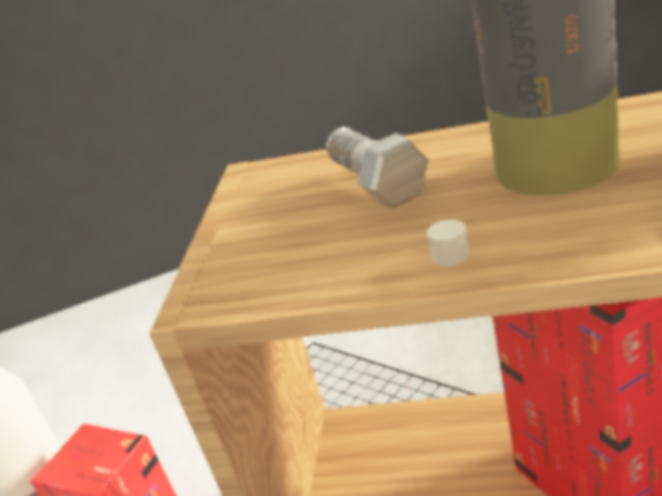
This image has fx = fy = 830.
How far off is the bolt at (381, 165) from whoever took this picture?
[A] 0.232 m
[B] 0.411 m
=> [B] 0.411 m
Distance of pixel (374, 253) from the lens?
[A] 0.939 m
[B] 0.608 m
[C] 0.393 m
[D] 0.255 m
=> [C] 0.393 m
Would pixel (590, 238) be more than 0.6 m from the camera in this shot?
[A] No
[B] Yes
=> [A] No
Q: distance between the bolt at (381, 165) and pixel (646, 327)?
[A] 0.145 m
[B] 0.232 m
=> [A] 0.145 m
